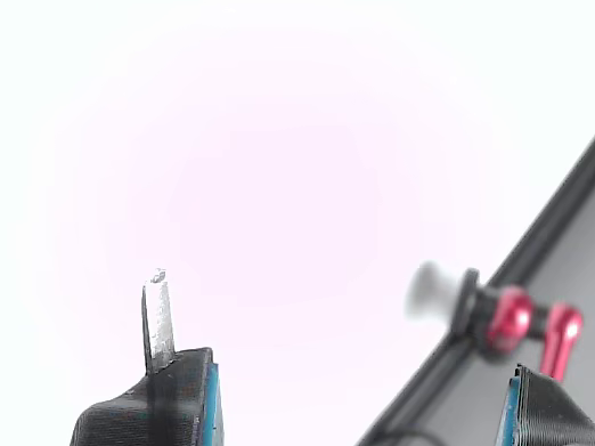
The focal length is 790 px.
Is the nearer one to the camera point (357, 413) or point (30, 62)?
point (30, 62)

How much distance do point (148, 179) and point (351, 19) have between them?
13.0cm

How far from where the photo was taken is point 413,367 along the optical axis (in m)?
0.565

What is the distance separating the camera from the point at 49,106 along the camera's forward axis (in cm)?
28.1

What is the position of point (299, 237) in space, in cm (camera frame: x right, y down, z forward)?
(0.1, 0.8, 41.4)

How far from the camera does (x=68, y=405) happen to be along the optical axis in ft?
1.128

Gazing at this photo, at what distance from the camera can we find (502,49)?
48.3 cm

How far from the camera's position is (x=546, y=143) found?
1.906 ft

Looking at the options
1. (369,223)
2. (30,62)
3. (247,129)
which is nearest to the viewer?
(30,62)

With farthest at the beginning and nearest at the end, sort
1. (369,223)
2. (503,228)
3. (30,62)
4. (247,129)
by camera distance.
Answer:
(503,228) → (369,223) → (247,129) → (30,62)

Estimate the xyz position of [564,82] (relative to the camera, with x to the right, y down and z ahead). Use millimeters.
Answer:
(207, -108, 567)

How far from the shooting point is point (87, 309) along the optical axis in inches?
13.10

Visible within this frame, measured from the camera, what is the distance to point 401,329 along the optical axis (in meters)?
0.529

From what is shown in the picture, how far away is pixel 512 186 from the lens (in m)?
0.564

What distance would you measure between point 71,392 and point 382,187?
210 mm

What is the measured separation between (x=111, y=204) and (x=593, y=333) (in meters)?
0.474

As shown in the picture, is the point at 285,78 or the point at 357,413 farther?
the point at 357,413

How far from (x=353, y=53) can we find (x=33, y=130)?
174 mm

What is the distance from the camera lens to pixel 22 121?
27.6 cm

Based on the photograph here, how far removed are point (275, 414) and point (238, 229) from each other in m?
0.141

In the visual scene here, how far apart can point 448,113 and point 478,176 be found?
0.071m

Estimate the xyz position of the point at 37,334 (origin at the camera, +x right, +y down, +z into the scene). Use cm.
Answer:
(-11.1, 4.8, 31.8)
